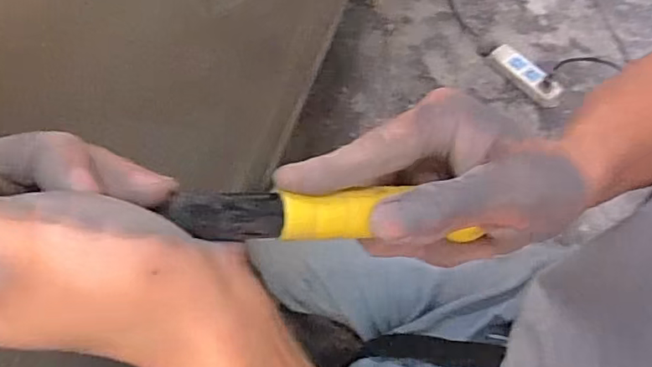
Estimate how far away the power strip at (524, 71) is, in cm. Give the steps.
Opposite edges: (491, 49), (558, 103)
Real span ≈ 18.8 cm
Apparent span = √((558 - 491)² + (103 - 49)²) = 86 px
Focal length ≈ 510 px
Distance = focal length · real span / apparent span = 510 · 18.8 / 86 = 111.5 cm
